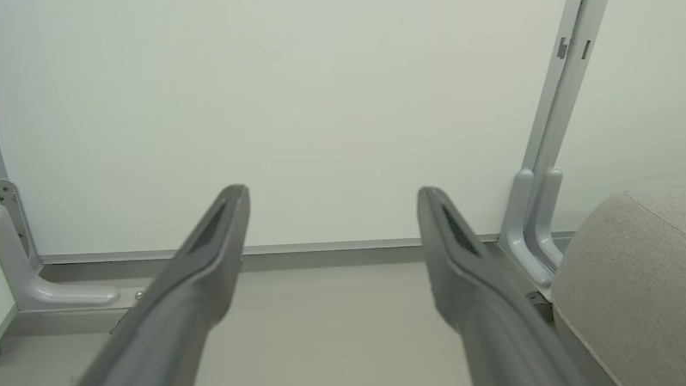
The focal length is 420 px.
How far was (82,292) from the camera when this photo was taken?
2.153 ft

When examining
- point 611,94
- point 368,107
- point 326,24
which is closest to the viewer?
point 326,24

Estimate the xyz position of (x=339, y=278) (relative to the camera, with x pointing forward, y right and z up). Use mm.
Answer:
(873, -7, -175)

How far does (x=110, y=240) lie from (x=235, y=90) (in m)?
0.362

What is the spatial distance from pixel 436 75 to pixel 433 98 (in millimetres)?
41

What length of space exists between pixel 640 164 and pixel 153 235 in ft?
3.263

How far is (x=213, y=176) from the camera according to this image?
0.726 meters

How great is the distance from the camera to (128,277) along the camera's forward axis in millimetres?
804

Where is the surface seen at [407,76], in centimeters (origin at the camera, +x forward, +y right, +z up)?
(71.4, 11.0, 19.8)

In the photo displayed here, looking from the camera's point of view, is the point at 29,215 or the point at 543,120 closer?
the point at 29,215

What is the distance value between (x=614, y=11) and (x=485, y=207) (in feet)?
1.375

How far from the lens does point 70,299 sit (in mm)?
643

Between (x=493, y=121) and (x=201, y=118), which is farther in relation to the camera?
(x=493, y=121)

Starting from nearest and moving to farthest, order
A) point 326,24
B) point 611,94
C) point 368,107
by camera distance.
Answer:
1. point 326,24
2. point 368,107
3. point 611,94

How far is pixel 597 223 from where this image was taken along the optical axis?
0.619 meters

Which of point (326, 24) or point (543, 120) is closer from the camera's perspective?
point (326, 24)

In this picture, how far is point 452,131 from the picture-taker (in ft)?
2.568

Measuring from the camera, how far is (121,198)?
71.0 centimetres

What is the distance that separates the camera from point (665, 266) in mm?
507

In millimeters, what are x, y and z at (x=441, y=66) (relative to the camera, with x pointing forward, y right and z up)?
(717, 168, 215)

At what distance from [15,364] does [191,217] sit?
352 mm

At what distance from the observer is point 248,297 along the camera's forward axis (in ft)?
2.626

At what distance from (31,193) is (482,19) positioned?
2.645 feet
